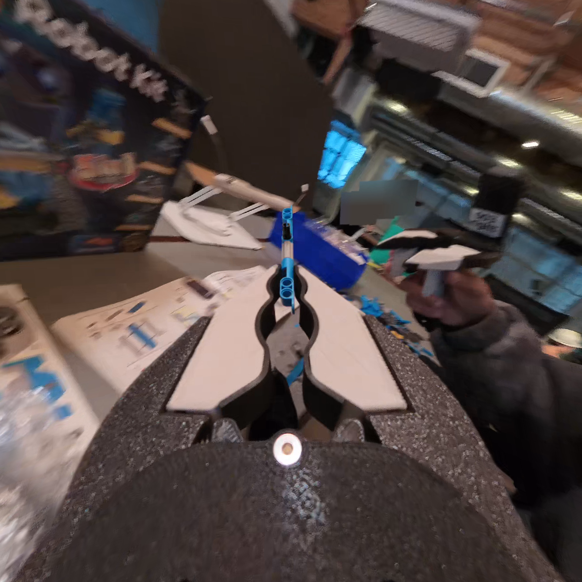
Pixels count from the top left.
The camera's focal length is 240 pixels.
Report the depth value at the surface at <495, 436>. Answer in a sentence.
I'd say 37.7cm.
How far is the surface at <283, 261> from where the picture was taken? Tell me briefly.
Somewhere near 14.6cm.
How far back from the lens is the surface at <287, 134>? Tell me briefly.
51.7cm or so.
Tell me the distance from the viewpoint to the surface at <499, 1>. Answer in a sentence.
It's roughly 211.4cm from the lens.
